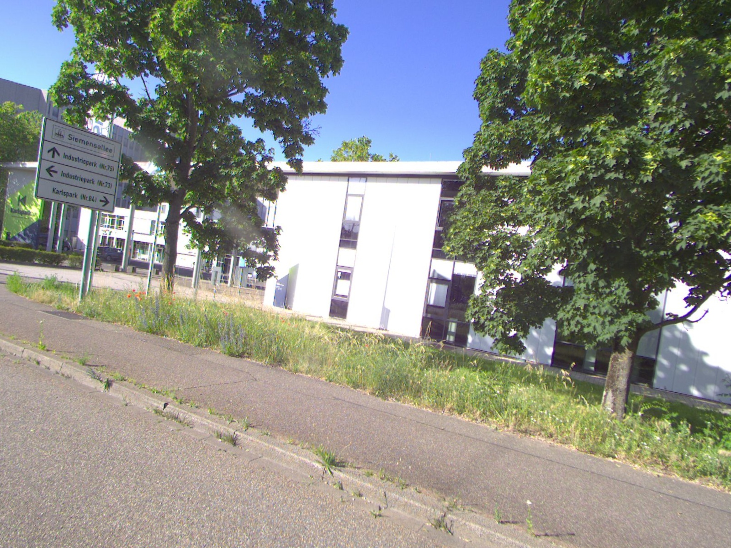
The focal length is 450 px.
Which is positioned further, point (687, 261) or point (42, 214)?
point (42, 214)

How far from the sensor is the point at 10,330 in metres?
7.10

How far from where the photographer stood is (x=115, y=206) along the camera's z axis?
11.3 meters

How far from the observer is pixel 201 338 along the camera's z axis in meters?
8.20

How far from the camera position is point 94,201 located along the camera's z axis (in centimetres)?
1104

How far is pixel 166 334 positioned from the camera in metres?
8.73

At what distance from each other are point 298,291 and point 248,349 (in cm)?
1835

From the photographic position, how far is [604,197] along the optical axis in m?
5.01

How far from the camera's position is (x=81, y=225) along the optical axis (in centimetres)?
7721

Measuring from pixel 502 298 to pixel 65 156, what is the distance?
34.1 feet

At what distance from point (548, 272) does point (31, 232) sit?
50568mm

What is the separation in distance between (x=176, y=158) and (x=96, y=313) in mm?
6028

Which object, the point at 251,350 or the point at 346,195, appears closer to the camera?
the point at 251,350

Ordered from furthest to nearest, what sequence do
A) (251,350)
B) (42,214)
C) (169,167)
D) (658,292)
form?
(42,214) > (169,167) > (658,292) > (251,350)

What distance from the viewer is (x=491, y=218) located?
9439 mm

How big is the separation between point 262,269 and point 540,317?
8819 mm

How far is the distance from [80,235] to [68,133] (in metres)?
79.6

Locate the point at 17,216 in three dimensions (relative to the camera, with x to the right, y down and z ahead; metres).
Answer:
(-35.15, -5.60, 43.87)

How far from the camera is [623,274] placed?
6662 mm

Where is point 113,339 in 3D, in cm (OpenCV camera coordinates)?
(-439, 111, 759)

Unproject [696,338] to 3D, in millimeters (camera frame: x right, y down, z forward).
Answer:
(12136, 2291, 17172)

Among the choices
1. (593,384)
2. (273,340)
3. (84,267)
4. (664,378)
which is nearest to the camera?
(273,340)

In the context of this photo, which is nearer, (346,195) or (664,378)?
(664,378)
